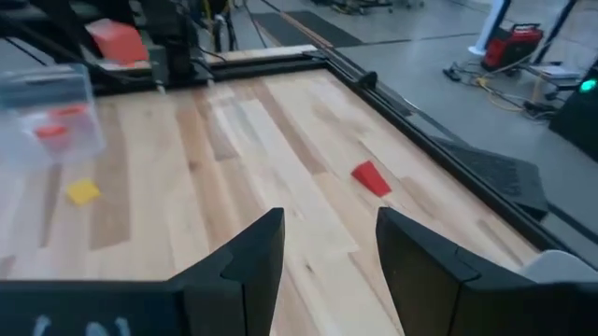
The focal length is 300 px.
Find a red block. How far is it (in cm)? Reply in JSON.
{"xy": [366, 174], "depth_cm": 47.6}
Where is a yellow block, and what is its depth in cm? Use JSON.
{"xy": [81, 190], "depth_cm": 41.8}
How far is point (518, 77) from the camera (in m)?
3.216
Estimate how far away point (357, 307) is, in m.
0.330
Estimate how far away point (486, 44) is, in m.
3.476
